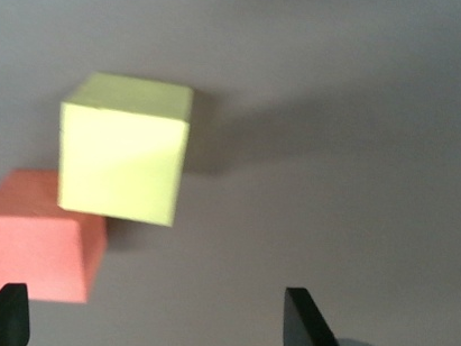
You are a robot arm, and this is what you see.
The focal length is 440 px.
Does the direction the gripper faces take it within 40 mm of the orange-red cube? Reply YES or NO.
NO
